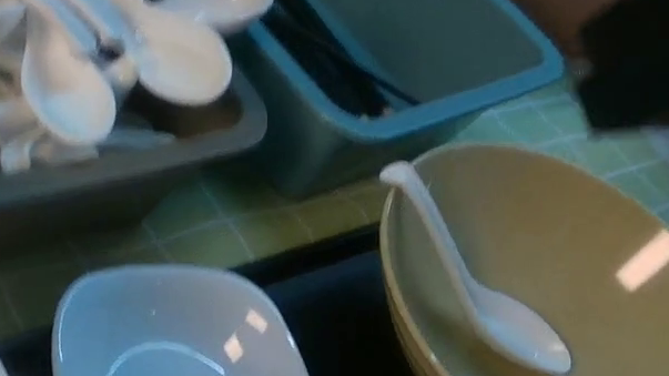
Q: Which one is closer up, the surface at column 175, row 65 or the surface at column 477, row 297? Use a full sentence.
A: Comparing the surface at column 175, row 65 and the surface at column 477, row 297, the smaller distance from the camera belongs to the surface at column 175, row 65.
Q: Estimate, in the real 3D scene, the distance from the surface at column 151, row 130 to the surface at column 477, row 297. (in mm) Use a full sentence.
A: As the crow flies, the surface at column 151, row 130 to the surface at column 477, row 297 is 212 mm.
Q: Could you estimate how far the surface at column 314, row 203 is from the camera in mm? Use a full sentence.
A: In camera coordinates, the surface at column 314, row 203 has a depth of 626 mm.
